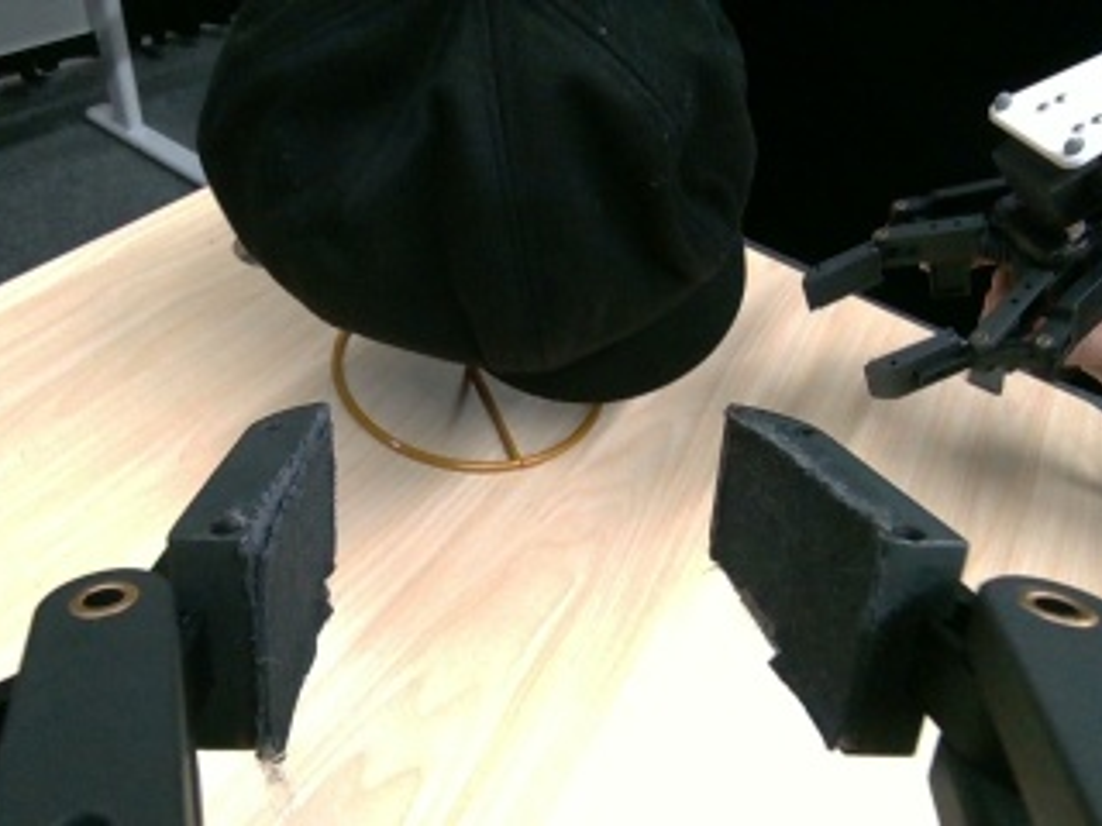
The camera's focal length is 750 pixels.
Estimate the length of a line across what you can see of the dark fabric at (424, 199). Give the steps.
Physical size ≈ 20.5 cm
Edges: (218, 199), (745, 199)
Size in the image = 745 − 218 = 527 px
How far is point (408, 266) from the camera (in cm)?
26.1
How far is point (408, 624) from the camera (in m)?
0.331
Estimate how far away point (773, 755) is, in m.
0.310
